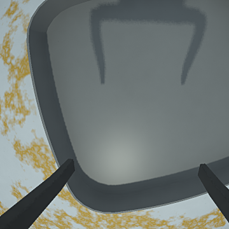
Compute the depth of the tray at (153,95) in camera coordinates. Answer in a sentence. The tray at (153,95) sits about 0.190 m away.
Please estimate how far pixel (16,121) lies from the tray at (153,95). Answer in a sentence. They're about 0.215 m apart.
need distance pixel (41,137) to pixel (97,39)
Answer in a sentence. They're about 0.163 m apart.
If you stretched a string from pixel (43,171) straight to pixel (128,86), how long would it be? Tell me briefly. About 0.194 m.
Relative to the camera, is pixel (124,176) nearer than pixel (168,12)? No.
